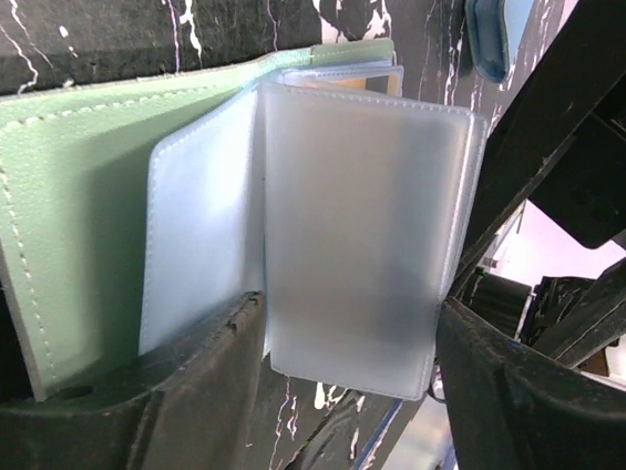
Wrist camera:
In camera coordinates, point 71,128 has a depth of 9 cm.
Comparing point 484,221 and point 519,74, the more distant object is point 519,74.
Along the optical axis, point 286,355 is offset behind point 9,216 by 8 cm.
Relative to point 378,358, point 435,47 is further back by 10 cm.
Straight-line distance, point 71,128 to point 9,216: 2 cm.
